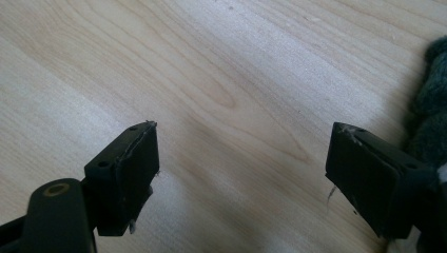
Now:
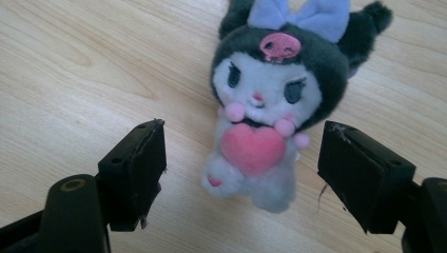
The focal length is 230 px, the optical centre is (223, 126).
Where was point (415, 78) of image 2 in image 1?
out of view
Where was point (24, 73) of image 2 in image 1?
[150, 104]
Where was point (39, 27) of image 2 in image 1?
[180, 52]
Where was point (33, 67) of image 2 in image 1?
[162, 99]
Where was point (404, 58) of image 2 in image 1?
out of view
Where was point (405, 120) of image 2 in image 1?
out of view
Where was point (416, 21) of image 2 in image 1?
out of view
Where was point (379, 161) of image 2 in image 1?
on the gripper
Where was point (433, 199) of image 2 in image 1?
on the gripper
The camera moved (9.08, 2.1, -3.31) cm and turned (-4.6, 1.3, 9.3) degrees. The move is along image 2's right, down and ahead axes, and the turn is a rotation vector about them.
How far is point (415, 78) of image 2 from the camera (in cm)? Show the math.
In image 1: out of view, so can't triangulate
Estimated depth: about 15.7 cm
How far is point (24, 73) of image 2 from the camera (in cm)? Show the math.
In image 1: (150, 104)
Lens distortion: small
With the camera's turn undone = (150, 104) rotated by (4.6, -1.3, -9.3) degrees = (139, 98)
Parallax in x = 139 - 24 = 115 px
Pixels from centre = 139 - 223 = -84 px
Depth = (focal length * move right - pixels from centre * move ahead) / parallax = (230 * 9.08 - (-84) * (-3.31)) / 115 = (2088.4 - 278.04) / 115 = 1810.36 / 115 = 15.7 cm
